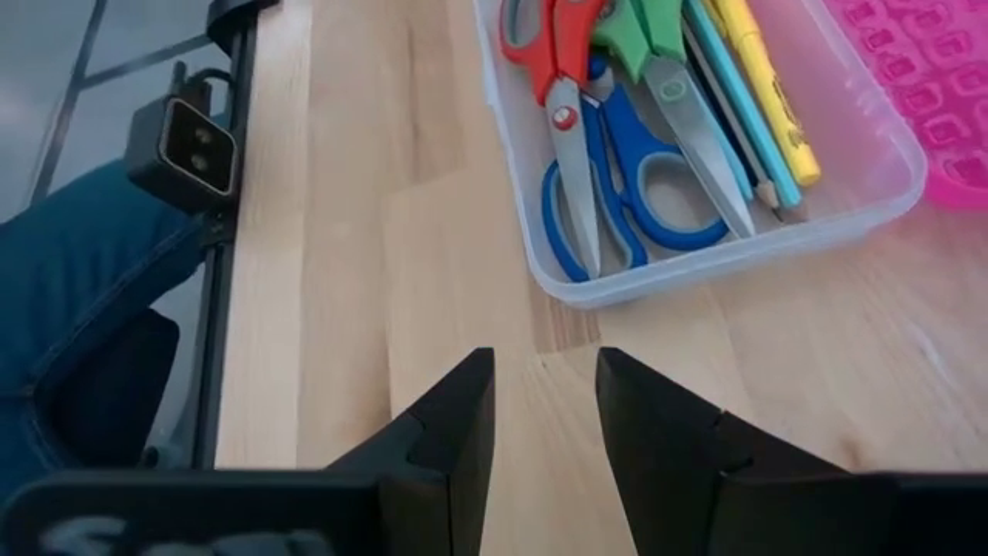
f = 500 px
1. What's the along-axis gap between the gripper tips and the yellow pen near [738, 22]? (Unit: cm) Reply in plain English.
In the pointing direction, the distance still to close between the jaws and the yellow pen near [738, 22] is 15.0 cm.
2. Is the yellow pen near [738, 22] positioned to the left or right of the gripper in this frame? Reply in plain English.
For alignment with the yellow pen near [738, 22], the direction of travel is right.
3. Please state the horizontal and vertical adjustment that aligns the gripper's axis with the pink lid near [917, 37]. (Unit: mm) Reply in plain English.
The in-plane displacement from the gripper axis to the pink lid near [917, 37] amounts to 163 mm to the right and 78 mm up.
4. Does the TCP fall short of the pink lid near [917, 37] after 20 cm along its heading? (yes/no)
no
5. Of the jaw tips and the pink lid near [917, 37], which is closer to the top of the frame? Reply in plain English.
The pink lid near [917, 37] is nearer the top of the frame than the jaw tips.
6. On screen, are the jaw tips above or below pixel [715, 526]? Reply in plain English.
The jaw tips appear above pixel [715, 526] in the picture.
